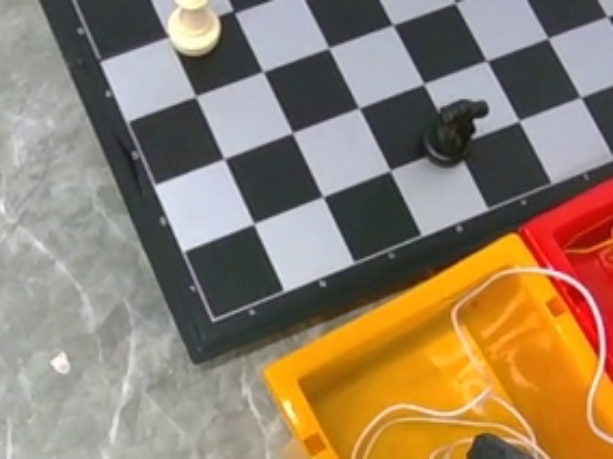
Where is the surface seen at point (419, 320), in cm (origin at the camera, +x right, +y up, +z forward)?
(4.6, -3.8, 35.2)

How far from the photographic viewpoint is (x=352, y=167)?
41.5cm

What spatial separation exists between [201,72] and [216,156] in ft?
0.148

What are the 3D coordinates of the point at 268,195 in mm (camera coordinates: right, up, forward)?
(-18, 15, 405)

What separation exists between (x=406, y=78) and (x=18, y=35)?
20.0 centimetres

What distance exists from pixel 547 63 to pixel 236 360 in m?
0.217

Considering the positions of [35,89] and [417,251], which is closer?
[417,251]

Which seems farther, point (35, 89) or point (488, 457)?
point (35, 89)

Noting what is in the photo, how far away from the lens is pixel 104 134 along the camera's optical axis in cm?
40.7

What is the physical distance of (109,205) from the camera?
41.7cm

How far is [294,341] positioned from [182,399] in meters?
0.060

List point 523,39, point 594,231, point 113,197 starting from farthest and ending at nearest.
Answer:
point 523,39 > point 113,197 > point 594,231

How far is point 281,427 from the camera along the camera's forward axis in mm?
387

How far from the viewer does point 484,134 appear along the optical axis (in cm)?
42.8

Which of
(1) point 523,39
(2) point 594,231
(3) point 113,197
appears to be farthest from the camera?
(1) point 523,39

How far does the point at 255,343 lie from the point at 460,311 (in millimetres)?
96

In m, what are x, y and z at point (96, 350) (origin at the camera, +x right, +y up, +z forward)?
(-0.099, -0.057, 0.390)

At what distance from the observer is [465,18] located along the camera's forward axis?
1.478ft

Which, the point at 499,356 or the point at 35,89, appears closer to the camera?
the point at 499,356

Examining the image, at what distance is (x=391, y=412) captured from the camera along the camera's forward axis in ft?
1.285

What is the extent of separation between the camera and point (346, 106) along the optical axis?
425 mm

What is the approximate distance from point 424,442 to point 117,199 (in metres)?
0.189

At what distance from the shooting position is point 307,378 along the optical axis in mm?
324
